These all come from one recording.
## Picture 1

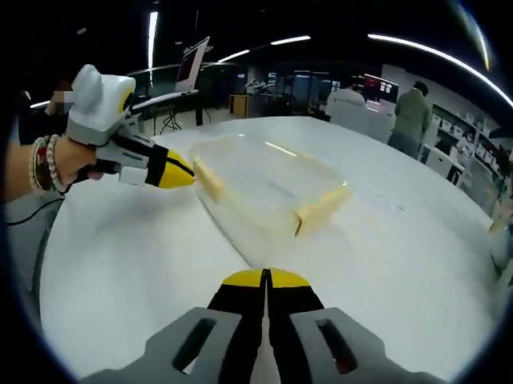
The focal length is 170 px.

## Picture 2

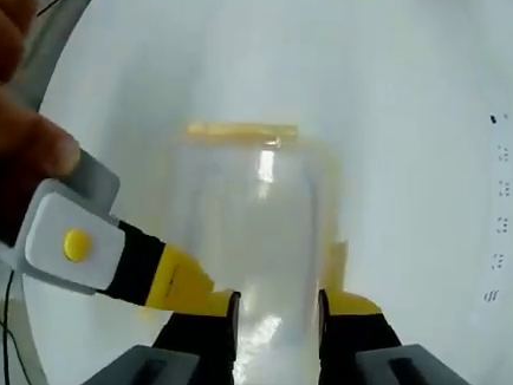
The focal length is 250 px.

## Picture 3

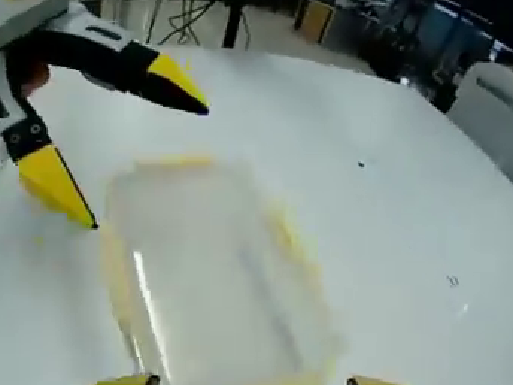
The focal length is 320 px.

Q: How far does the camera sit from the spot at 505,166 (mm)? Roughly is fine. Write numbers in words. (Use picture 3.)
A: nine hundred thirty-six millimetres
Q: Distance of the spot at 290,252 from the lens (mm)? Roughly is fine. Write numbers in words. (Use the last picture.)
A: two hundred eighty-nine millimetres
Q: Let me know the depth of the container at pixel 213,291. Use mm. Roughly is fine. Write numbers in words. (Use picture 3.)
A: two hundred thirty-nine millimetres
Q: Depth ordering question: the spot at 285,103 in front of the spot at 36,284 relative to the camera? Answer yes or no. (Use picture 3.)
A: no
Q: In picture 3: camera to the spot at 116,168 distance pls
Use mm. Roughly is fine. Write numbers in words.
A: three hundred twenty-four millimetres
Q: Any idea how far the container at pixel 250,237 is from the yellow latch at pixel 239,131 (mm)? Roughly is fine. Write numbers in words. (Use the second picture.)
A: ninety millimetres
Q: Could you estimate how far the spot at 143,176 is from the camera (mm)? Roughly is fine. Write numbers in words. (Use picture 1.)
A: one hundred forty-nine millimetres
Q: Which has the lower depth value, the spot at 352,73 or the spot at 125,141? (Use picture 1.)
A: the spot at 125,141
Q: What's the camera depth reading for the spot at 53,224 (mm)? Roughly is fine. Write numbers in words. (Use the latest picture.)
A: two hundred forty-eight millimetres
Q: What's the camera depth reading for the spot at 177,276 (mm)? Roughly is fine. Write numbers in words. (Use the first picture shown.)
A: one hundred thirty-one millimetres
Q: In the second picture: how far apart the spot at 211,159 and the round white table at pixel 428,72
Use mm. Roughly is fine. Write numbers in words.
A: two hundred forty-five millimetres
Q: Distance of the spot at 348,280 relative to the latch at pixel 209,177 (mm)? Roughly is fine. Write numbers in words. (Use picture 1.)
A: one hundred sixty-two millimetres
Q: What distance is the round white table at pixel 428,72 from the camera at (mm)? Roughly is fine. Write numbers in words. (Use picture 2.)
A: two hundred millimetres
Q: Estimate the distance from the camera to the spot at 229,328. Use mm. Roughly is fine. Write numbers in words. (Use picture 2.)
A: seventy-nine millimetres
